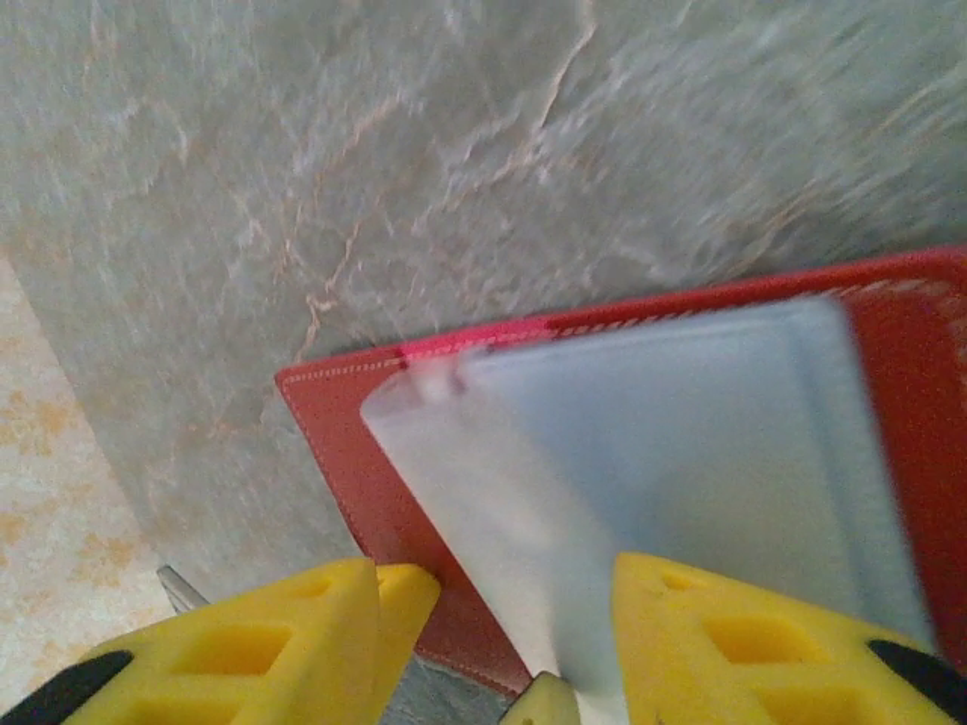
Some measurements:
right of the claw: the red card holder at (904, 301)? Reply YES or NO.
YES.
